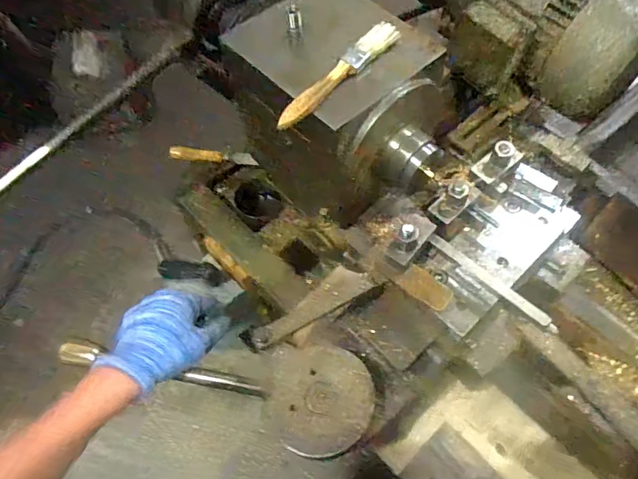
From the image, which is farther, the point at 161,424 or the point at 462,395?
the point at 161,424

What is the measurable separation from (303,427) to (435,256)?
20.0cm

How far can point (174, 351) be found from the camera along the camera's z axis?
445mm

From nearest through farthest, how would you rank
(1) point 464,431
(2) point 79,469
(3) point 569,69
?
1. (1) point 464,431
2. (3) point 569,69
3. (2) point 79,469

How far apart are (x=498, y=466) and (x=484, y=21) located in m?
0.557

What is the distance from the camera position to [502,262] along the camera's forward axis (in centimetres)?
45.0

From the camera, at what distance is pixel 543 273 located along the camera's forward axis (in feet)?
1.647

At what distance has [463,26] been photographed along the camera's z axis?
658mm

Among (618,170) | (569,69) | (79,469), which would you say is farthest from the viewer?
(79,469)

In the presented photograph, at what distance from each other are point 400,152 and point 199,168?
1.338ft

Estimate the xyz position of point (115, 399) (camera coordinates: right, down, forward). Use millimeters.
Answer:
(-169, 135, 414)

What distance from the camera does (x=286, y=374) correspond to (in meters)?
0.442

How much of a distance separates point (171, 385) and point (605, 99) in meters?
1.207

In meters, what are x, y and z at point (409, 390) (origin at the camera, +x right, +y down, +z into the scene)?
(0.089, 0.148, 0.450)

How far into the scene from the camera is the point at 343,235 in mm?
569

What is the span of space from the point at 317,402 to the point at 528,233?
26.8cm

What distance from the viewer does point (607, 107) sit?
617 millimetres

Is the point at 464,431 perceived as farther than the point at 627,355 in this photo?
Yes

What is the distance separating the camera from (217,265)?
2.449 feet

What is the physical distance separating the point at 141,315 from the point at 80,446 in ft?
0.383

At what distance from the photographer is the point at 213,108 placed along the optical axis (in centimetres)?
76.3

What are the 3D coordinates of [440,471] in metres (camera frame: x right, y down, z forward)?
(0.142, 0.269, 0.528)
